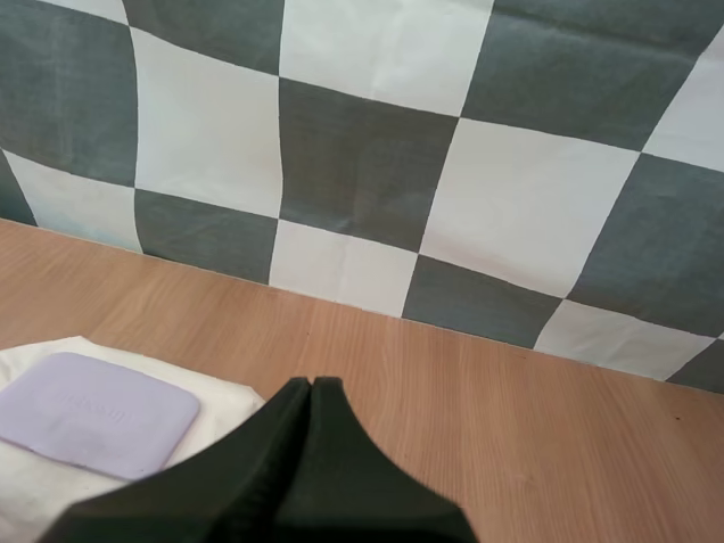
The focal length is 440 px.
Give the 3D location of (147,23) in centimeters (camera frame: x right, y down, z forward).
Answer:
(-18.8, -21.8, 38.5)

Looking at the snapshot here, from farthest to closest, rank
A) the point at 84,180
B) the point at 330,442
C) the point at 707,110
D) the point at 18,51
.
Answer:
the point at 84,180
the point at 18,51
the point at 707,110
the point at 330,442

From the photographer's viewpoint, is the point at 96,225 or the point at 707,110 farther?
the point at 96,225

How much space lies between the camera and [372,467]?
0.068 m

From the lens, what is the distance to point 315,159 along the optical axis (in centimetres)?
42.3

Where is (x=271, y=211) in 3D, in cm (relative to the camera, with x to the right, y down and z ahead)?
(-9.7, -6.5, 47.5)

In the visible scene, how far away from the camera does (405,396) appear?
41.5cm

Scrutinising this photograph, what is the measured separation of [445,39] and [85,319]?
0.403m

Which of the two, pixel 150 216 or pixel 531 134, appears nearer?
pixel 531 134

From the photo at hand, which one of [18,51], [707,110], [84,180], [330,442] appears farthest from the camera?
[84,180]

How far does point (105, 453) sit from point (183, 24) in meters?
0.337

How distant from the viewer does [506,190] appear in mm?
404

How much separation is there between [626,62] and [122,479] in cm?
43.7

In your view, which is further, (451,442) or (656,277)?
(656,277)

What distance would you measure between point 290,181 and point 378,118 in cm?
11.7

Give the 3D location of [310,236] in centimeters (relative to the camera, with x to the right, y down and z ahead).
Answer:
(-5.6, -3.8, 48.1)

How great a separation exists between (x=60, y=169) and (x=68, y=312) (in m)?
0.165

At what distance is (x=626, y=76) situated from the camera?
33.4cm

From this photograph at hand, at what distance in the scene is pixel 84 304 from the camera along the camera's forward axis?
0.431 metres

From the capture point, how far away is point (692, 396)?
48.8cm

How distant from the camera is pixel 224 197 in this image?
47.1cm

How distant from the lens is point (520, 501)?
0.350 meters

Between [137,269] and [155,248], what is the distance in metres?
0.032
